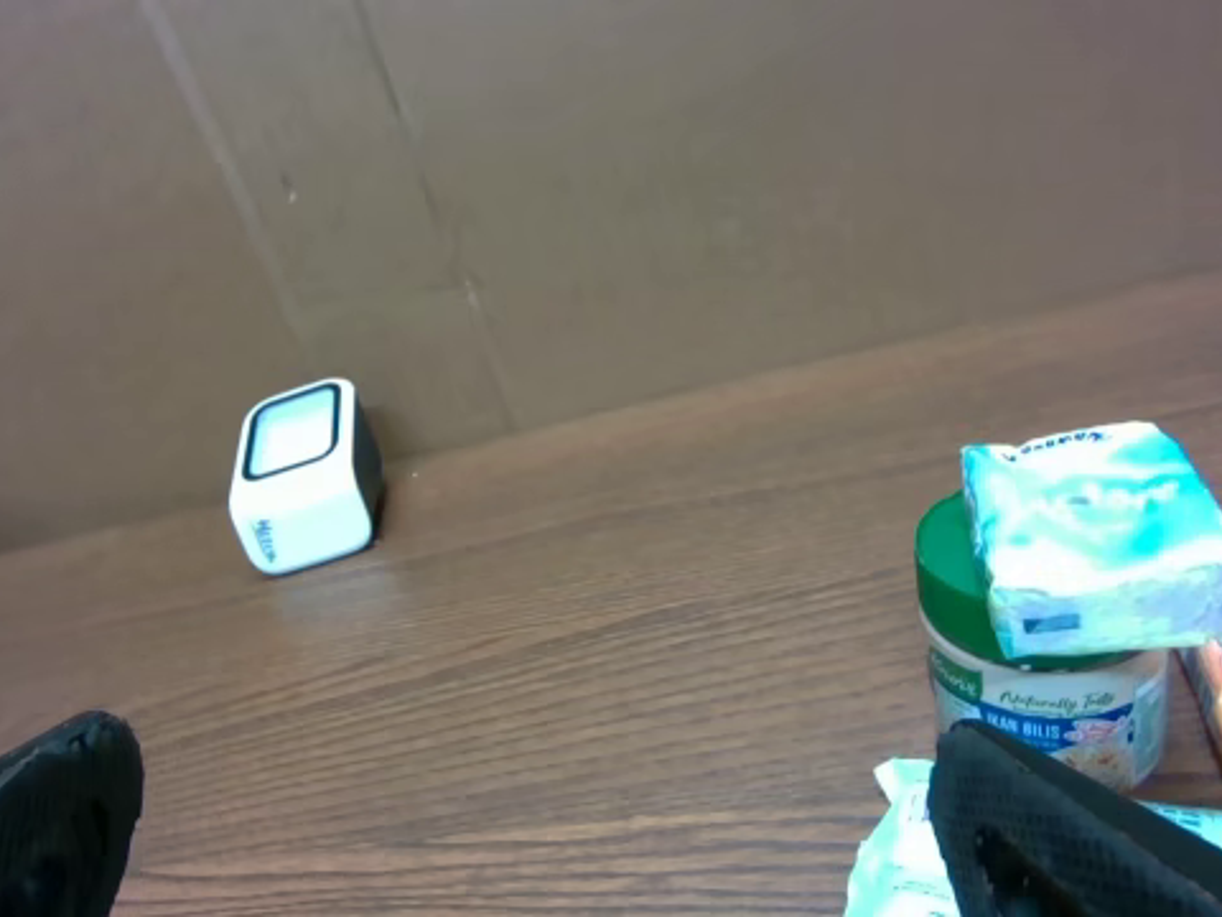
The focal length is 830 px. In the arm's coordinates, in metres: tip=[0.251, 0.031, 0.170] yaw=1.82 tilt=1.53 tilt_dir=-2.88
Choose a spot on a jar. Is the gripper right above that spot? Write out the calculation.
Jar: at (1032, 676)
Going straight down, the gripper lands: below the image
Error right in the image ≈ 0.100 m
Error up in the image ≈ 0.097 m
Image right, in the arm's axes = (cos(yaw), sin(yaw)) = (cos(1.82), sin(1.82)) = (-0.247, 0.969)
Image up, in the arm's axes = (-sin(yaw), cos(yaw)) = (-0.969, -0.247)
Move = error right · image right + error up · image up = 0.100 · (-0.247, 0.969) + 0.097 · (-0.969, -0.247) = (-0.119, 0.073) m
Target = tip + move = (0.251, 0.031) + (-0.119, 0.073) = (0.132, 0.104) m
Length of the move = √((-0.119)² + 0.073²) = 0.140 m
Lined up (within 0.02 m)? 0.140 ≥ 0.02, so no
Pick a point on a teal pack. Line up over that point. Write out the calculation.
Teal pack: at (1095, 536)
Going straight down, the gripper lands: below the image
Error right in the image ≈ 0.119 m
Error up in the image ≈ 0.101 m
Image right, in the arm's axes = (cos(yaw), sin(yaw)) = (cos(1.82), sin(1.82)) = (-0.247, 0.969)
Image up, in the arm's axes = (-sin(yaw), cos(yaw)) = (-0.969, -0.247)
Move = error right · image right + error up · image up = 0.119 · (-0.247, 0.969) + 0.101 · (-0.969, -0.247) = (-0.127, 0.090) m
Target = tip + move = (0.251, 0.031) + (-0.127, 0.090) = (0.124, 0.121) m
Length of the move = √((-0.127)² + 0.090²) = 0.156 m
Lined up before the move (within 0.02 m)? 0.156 ≥ 0.02, so no
